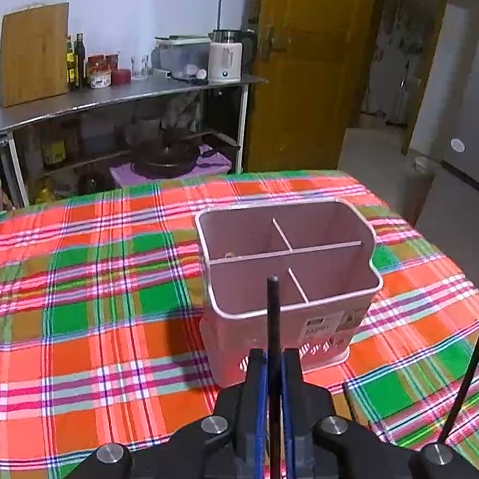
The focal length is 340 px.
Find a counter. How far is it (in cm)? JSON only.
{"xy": [61, 326], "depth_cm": 31.7}
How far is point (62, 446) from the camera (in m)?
0.23
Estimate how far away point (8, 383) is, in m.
0.25
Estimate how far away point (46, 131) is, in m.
1.12
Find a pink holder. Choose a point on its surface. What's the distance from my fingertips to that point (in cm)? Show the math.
Where the fingertips would meet: pixel (275, 358), depth ≈ 13.1 cm
Pink holder: pixel (289, 283), depth ≈ 29.5 cm
Forward = object depth - fingertip depth = 29.5 - 13.1 = 16.4 cm
Right of the fingertips ≈ 1.1 cm
Down from the fingertips ≈ -2.4 cm
Straight-line distance = sqrt(forward^2 + right^2 + down^2) = sqrt(16.4^2 + 1.1^2 + (-2.4)^2) = 16.6 cm
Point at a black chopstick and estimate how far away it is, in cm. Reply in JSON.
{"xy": [273, 326], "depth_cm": 11.3}
